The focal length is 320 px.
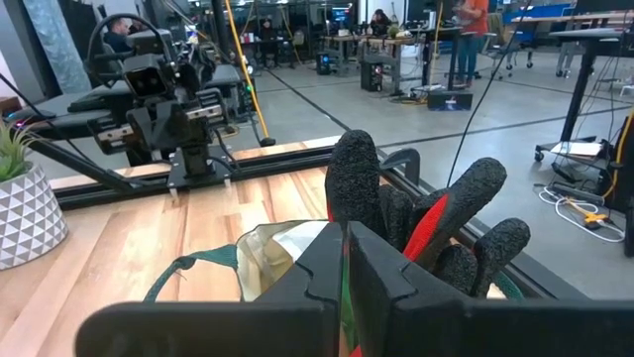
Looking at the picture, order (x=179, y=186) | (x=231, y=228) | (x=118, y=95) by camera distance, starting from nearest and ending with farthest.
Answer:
1. (x=231, y=228)
2. (x=179, y=186)
3. (x=118, y=95)

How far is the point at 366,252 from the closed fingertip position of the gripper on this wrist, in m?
0.030

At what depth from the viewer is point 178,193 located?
0.644 m

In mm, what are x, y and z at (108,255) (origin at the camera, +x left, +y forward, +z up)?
(310, 479, -113)

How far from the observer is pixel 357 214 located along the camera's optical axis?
0.597 ft

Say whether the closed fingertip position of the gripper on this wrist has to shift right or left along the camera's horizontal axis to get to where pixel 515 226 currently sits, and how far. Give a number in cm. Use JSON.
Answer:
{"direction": "right", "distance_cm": 10.7}

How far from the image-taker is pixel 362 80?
531.3 cm

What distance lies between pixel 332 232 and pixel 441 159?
2.921 metres

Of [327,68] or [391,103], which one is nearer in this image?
[391,103]

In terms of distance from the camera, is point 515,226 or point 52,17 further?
point 52,17

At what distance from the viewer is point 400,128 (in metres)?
3.580

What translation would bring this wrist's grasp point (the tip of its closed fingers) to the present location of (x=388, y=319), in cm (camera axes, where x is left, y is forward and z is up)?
(-0.4, -4.5, -0.9)

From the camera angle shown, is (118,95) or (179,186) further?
(118,95)

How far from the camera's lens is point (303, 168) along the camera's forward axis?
0.719m

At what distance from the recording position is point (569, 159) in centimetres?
243.6

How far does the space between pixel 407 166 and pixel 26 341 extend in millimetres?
645

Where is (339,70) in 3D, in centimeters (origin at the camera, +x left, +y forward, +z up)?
(-50.2, 639.7, 218.2)

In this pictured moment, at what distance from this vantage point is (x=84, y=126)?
998 millimetres

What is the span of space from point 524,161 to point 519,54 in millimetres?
4731

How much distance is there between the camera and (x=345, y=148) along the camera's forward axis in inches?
7.19

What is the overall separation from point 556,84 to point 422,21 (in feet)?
8.051

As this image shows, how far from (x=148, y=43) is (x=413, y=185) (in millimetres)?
493

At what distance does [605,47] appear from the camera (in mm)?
2154

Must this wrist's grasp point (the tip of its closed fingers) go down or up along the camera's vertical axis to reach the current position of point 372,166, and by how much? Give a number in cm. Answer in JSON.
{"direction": "up", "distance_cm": 2.7}

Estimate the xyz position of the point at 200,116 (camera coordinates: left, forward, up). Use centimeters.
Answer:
(16.8, 47.2, 9.4)

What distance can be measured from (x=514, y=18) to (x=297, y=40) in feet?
12.771

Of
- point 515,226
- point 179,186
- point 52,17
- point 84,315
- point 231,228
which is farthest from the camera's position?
point 52,17
